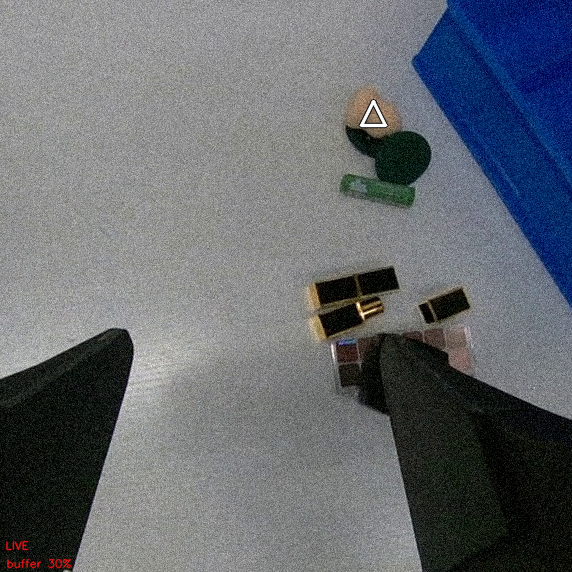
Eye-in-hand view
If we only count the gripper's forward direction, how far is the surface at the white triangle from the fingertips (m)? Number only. 0.310
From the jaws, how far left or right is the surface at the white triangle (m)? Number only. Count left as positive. -0.095
